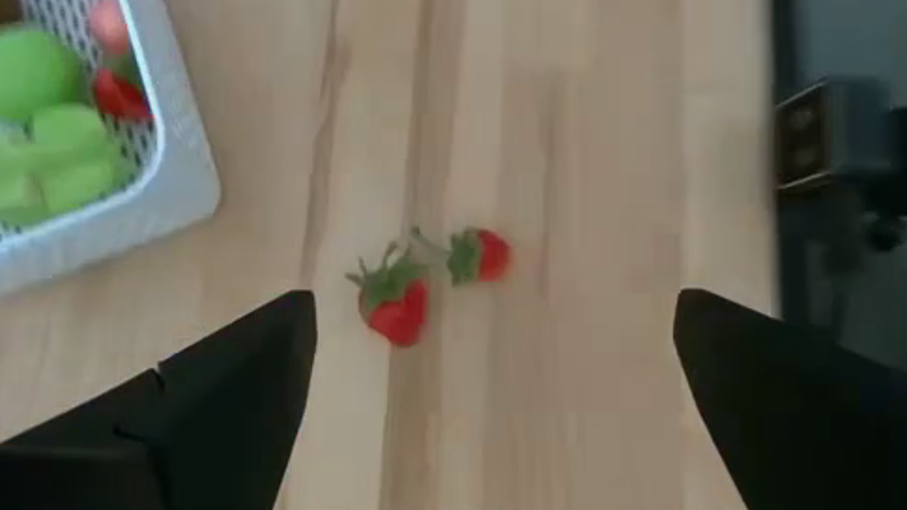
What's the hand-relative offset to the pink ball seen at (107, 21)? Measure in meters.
Left 0.179 m; up 0.045 m; forward 0.216 m.
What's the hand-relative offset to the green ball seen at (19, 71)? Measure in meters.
Left 0.207 m; up 0.024 m; forward 0.184 m.
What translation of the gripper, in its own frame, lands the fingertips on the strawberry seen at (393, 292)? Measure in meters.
Left 0.035 m; down 0.073 m; forward 0.155 m.
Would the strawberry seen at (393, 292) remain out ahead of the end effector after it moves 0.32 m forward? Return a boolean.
False
